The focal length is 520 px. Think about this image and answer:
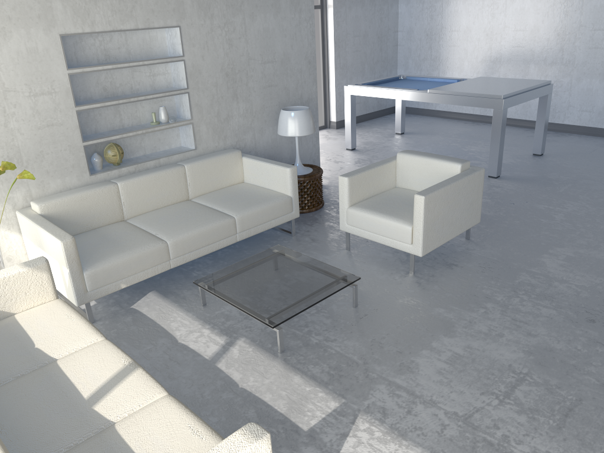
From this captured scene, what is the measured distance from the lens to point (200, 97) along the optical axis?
435 cm

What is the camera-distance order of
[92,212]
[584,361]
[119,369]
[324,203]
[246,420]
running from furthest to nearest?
[324,203], [92,212], [584,361], [246,420], [119,369]

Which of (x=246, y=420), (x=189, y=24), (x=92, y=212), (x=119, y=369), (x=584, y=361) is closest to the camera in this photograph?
(x=119, y=369)

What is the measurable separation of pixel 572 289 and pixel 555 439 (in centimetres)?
139

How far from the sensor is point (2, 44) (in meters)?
3.27

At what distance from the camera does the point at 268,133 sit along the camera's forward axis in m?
4.97

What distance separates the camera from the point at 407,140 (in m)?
7.19

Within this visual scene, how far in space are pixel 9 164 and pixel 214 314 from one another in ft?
5.05

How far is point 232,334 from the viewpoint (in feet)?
10.1

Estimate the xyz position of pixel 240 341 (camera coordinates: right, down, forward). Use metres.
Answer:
(-0.36, 0.66, 3.01)

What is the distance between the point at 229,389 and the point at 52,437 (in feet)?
3.03

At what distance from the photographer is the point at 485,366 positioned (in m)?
2.70

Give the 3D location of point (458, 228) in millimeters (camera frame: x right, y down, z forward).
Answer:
(1141, 15, 3810)

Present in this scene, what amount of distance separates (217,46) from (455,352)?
3.07 meters

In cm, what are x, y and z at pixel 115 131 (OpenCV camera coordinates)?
(-145, -73, 406)

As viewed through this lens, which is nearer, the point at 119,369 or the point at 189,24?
the point at 119,369

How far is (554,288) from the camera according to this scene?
133 inches

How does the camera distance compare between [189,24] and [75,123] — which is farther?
[189,24]

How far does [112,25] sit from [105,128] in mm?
777

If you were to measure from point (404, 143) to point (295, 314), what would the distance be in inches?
182

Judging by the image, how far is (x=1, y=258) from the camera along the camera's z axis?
10.3ft

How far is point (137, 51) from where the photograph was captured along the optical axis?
4.10 metres

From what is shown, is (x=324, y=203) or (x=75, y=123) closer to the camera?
(x=75, y=123)
